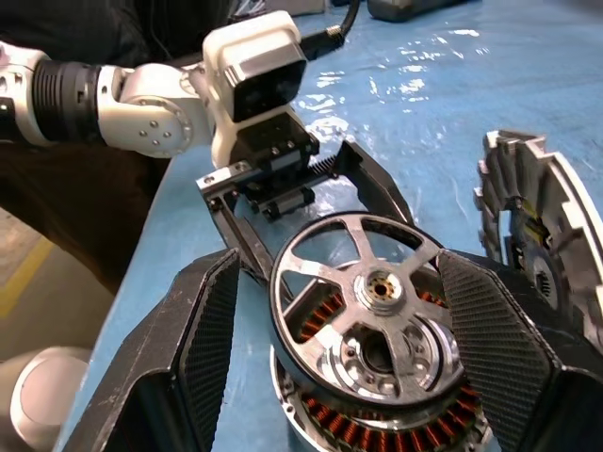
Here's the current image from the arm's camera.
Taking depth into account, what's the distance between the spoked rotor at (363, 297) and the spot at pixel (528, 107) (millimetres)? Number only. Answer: 369
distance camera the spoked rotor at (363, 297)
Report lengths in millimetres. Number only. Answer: 135
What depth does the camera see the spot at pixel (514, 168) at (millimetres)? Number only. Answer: 104
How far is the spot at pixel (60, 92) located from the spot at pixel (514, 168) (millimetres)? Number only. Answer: 284
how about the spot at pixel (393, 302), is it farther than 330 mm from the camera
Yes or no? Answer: no
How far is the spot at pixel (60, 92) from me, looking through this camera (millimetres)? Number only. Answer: 253
